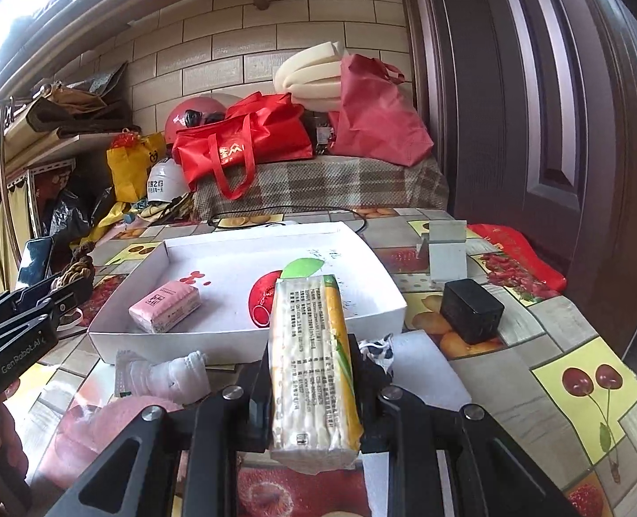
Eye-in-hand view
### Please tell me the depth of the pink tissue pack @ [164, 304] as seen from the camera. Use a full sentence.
The range from the camera to the pink tissue pack @ [164, 304] is 24.5 centimetres.

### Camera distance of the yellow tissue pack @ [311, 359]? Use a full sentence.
The depth of the yellow tissue pack @ [311, 359] is 8.7 centimetres.

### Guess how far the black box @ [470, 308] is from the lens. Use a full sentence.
From where the picture was taken, the black box @ [470, 308] is about 22.0 centimetres away.

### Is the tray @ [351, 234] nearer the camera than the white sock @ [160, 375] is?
no

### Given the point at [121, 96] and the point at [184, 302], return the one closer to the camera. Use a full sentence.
Of the point at [121, 96] and the point at [184, 302], the lower depth value goes to the point at [184, 302].

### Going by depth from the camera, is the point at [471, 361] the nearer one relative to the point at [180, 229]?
yes

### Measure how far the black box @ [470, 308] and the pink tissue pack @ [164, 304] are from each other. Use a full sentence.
The direct distance between the black box @ [470, 308] and the pink tissue pack @ [164, 304] works out to 29.8 centimetres.

